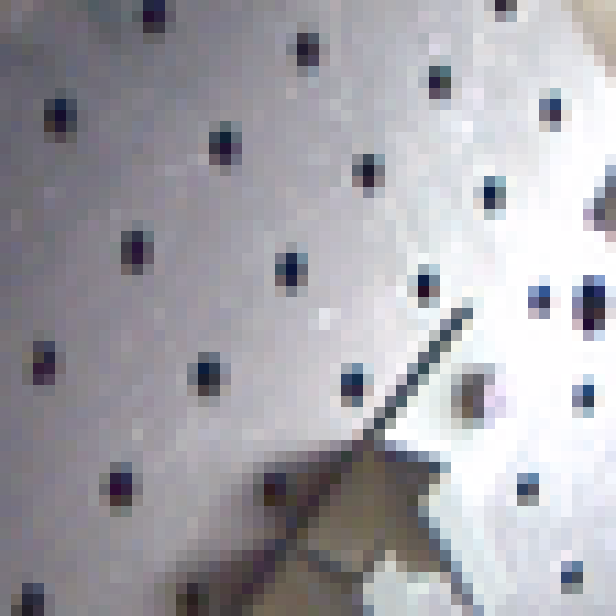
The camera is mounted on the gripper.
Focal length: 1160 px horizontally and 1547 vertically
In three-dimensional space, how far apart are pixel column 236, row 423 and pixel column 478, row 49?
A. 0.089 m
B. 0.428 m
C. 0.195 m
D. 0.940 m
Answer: A
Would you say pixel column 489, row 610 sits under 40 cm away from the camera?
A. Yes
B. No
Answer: A
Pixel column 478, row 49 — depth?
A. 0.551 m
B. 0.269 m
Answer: B
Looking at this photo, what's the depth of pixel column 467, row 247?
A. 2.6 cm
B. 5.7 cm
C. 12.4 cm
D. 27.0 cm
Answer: D
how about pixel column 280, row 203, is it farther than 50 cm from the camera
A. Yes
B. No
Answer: B
